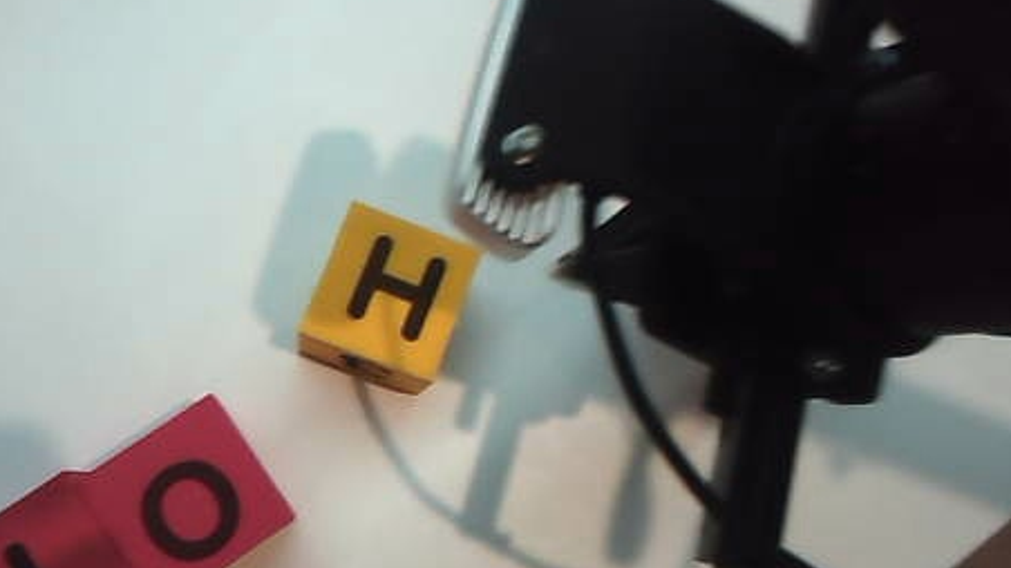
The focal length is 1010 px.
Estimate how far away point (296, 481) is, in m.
0.39
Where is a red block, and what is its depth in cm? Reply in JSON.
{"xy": [186, 499], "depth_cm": 33.2}
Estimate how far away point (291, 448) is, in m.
0.39
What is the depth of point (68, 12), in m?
0.41
